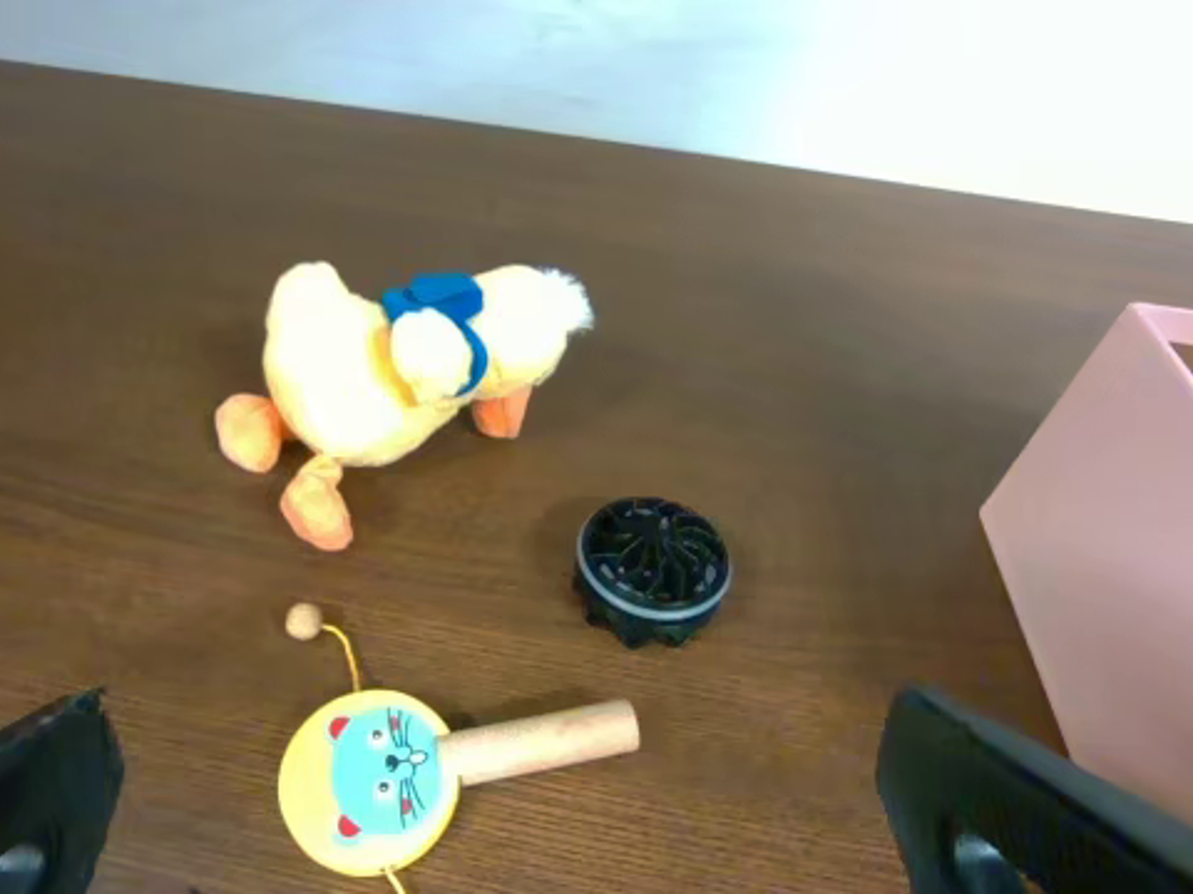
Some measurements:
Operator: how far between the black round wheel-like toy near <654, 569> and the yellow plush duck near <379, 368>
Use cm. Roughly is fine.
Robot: around 12 cm
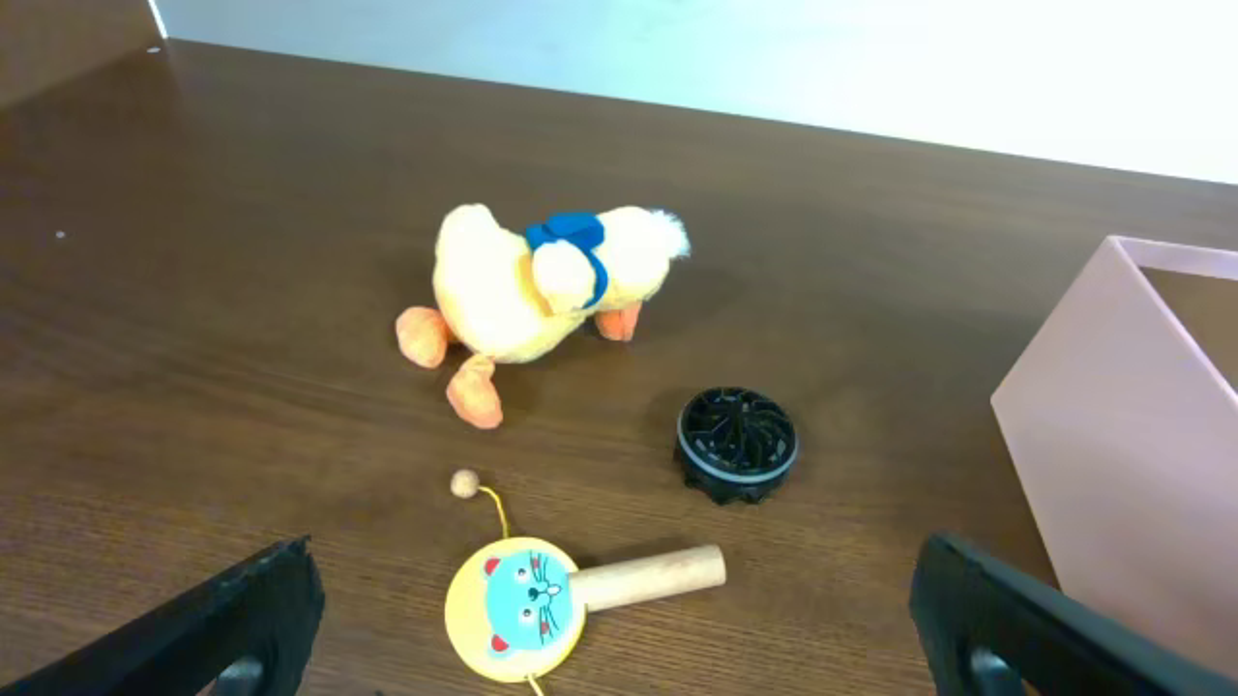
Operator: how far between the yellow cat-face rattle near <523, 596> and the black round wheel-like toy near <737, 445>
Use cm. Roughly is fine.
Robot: around 11 cm
